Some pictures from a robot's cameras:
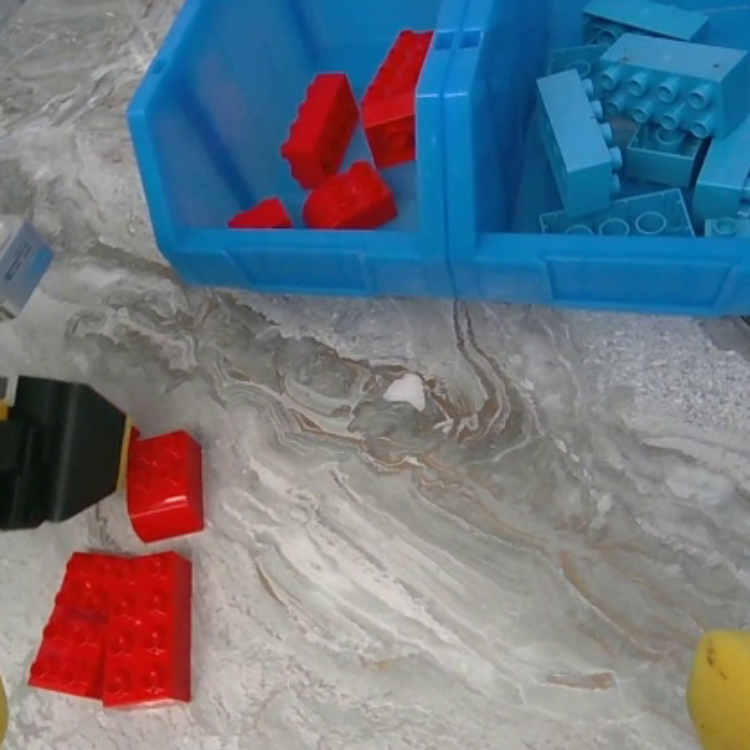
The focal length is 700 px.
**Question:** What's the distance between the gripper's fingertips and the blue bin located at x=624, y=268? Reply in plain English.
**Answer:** My estimate: 242 millimeters.

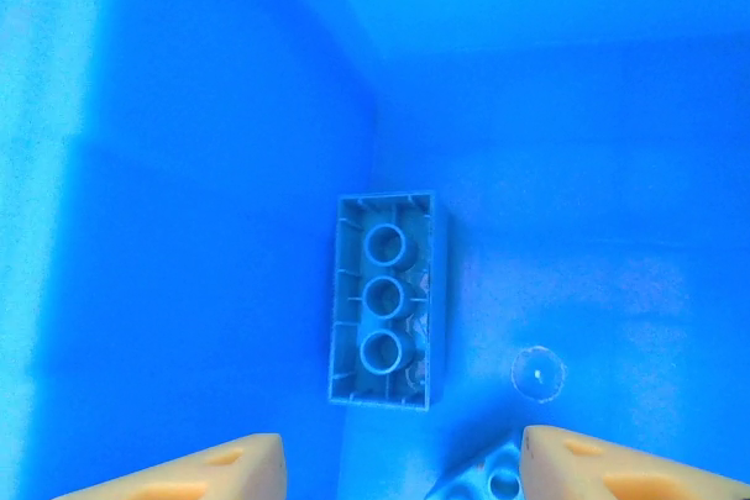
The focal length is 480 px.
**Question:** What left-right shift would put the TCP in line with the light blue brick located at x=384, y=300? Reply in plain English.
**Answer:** Looks like 5 millimeters to the left.

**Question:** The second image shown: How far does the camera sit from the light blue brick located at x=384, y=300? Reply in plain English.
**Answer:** Looks like 155 millimeters.

